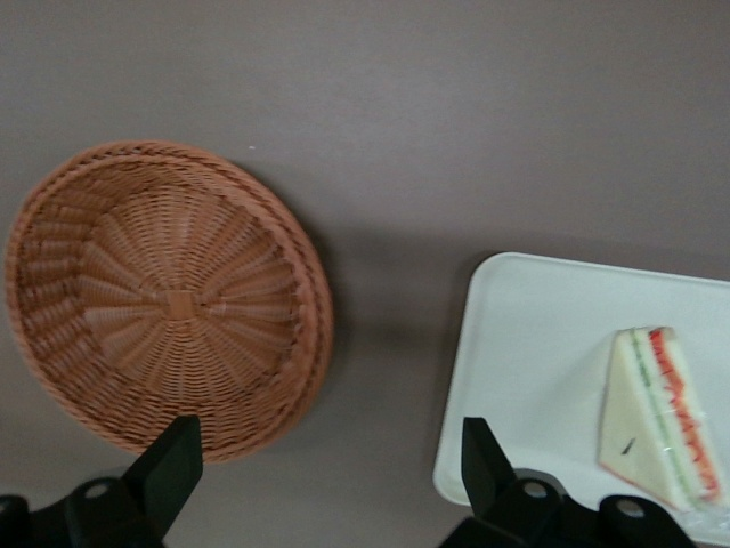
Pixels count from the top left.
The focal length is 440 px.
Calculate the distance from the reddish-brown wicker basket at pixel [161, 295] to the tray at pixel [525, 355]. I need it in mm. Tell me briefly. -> That's roughly 352 mm.
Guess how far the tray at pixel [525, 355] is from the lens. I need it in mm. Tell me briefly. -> The depth is 419 mm.
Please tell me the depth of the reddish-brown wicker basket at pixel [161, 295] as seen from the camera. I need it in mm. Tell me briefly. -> Close to 422 mm.
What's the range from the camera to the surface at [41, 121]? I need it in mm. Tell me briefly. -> The camera is 402 mm from the surface at [41, 121].
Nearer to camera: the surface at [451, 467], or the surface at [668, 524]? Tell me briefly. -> The closer one is the surface at [668, 524].
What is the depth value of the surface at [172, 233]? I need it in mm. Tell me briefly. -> Around 406 mm.
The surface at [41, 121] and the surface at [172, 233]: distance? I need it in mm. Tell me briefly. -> Somewhere around 157 mm.
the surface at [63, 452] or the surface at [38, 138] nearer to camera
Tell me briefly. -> The surface at [38, 138] is closest.
